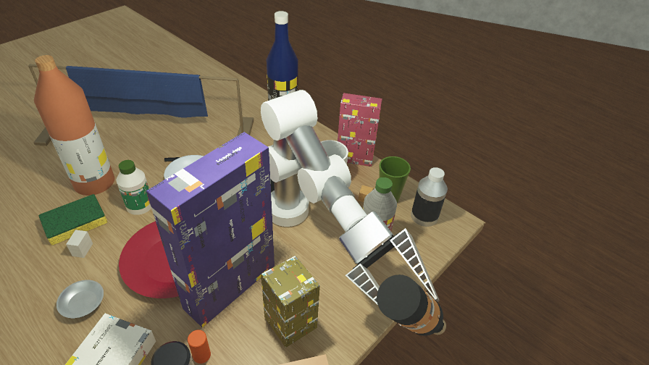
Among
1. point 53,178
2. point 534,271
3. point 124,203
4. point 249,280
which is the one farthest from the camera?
point 534,271

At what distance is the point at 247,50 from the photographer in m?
2.732

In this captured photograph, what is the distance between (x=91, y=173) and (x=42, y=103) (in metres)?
0.183

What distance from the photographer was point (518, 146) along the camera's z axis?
220.8 cm

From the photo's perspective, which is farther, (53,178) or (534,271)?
(534,271)

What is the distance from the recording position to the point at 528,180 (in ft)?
6.703

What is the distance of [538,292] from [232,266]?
1.239 m

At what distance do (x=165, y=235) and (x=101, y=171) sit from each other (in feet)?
1.413

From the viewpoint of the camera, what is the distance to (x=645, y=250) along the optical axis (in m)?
1.793

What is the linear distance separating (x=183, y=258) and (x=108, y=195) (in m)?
0.458

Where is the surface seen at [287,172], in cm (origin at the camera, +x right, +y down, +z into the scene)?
(-7.0, -1.9, 90.4)

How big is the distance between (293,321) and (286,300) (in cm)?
6.5

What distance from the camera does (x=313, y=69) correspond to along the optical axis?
2617 mm

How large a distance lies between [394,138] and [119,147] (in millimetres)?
1337

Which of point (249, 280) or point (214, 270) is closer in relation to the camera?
point (214, 270)

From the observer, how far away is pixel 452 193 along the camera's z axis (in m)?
1.968

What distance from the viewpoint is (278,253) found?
959 millimetres

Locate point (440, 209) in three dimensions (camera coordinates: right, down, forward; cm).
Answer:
(24.4, 5.7, 100.1)

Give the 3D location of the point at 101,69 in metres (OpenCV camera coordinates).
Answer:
(-0.513, -0.258, 1.087)

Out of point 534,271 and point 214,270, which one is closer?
point 214,270

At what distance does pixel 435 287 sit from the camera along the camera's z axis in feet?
5.351

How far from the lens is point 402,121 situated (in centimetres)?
230.9

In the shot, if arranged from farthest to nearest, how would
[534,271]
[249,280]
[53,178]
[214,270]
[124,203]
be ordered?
[534,271] → [53,178] → [124,203] → [249,280] → [214,270]
